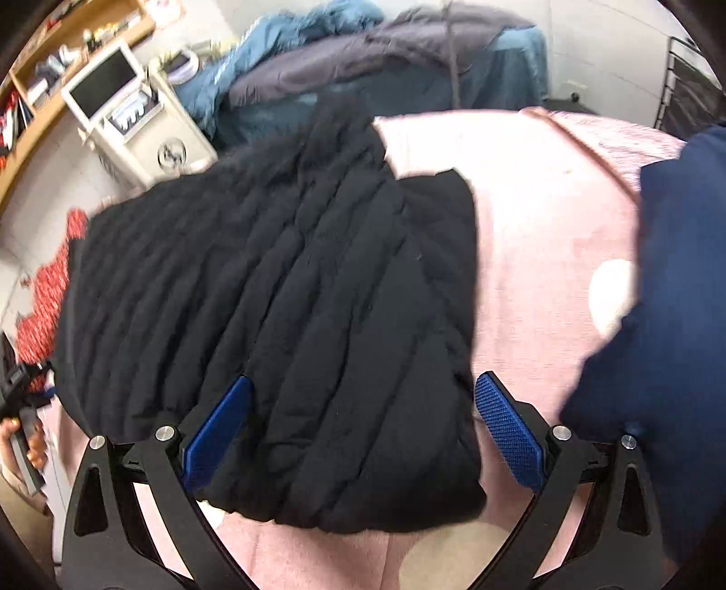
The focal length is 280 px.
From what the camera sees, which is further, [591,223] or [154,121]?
[154,121]

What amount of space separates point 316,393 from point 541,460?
9.0 centimetres

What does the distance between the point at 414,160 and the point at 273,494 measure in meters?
0.28

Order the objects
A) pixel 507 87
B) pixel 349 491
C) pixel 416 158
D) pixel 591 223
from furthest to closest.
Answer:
1. pixel 507 87
2. pixel 416 158
3. pixel 591 223
4. pixel 349 491

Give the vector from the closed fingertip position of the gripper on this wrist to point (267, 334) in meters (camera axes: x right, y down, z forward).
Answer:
(-0.045, -0.019, -0.009)

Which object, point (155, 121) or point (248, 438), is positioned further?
point (155, 121)

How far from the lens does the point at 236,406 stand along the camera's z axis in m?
0.09

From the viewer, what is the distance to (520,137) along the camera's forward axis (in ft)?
0.72

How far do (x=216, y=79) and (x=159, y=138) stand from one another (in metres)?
0.42

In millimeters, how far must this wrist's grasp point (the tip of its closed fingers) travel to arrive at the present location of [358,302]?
34

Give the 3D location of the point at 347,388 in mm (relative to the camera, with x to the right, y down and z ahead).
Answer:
(-7, 39, 114)

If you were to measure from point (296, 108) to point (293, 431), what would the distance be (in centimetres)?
104.3

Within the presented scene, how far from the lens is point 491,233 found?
0.18 m

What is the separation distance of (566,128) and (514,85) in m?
0.46

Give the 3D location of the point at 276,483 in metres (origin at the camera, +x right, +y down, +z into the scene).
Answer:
(-0.039, 0.083, 0.099)

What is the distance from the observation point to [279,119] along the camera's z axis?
0.93 m

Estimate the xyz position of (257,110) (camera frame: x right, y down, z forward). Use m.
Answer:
(-0.457, -0.800, 0.939)

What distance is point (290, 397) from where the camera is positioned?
110 millimetres

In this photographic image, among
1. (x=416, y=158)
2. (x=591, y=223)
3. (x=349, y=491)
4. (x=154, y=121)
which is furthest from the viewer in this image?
(x=154, y=121)

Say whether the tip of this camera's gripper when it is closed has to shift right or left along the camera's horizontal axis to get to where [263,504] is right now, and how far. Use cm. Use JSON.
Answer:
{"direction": "left", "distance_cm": 4.7}

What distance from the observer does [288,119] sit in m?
0.90

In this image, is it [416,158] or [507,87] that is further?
[507,87]

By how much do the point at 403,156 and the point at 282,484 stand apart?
279 millimetres

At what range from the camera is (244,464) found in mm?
99

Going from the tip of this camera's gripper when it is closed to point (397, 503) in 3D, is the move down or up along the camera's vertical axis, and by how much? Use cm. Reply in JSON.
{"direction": "down", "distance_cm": 4.7}

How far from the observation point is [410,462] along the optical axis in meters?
0.09

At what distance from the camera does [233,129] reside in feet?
3.74
